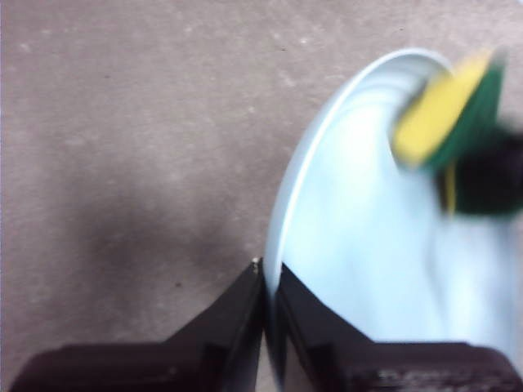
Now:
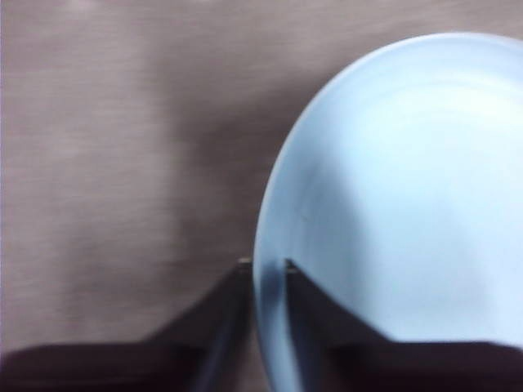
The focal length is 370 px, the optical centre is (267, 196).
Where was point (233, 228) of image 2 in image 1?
[81, 279]
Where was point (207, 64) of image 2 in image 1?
[66, 178]
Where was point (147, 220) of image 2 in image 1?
[17, 279]
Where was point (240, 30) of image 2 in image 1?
[90, 157]
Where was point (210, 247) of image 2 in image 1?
[64, 293]
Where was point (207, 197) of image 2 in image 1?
[63, 261]
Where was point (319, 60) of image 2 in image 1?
[142, 175]
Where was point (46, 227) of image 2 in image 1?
out of view
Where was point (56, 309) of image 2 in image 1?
out of view
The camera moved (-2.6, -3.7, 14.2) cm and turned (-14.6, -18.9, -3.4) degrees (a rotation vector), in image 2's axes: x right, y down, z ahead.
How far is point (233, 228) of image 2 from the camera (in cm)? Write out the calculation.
In image 1: (81, 279)
Lens distortion: small
With the camera's turn undone = (81, 279) rotated by (14.6, 18.9, 3.4) degrees = (218, 173)
Disparity in y = 173 - 228 = -55 px
Pixels from centre = 173 - 196 = -23 px
Depth = (focal length * move down - pixels from centre * move ahead) / disparity = (370 * (-3.7) - (-23) * 14.2) / (-55) = (-1369 - (-326.6)) / (-55) = -1042.4 / (-55) = 19.0 cm
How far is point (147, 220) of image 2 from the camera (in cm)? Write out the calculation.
In image 1: (17, 279)
Lens distortion: small
With the camera's turn undone = (17, 279) rotated by (14.6, 18.9, 3.4) degrees = (169, 169)
Disparity in y = 169 - 220 = -51 px
Pixels from centre = 169 - 196 = -27 px
Depth = (focal length * move down - pixels from centre * move ahead) / disparity = (370 * (-3.7) - (-27) * 14.2) / (-51) = (-1369 - (-383.4)) / (-51) = -985.6 / (-51) = 19.3 cm
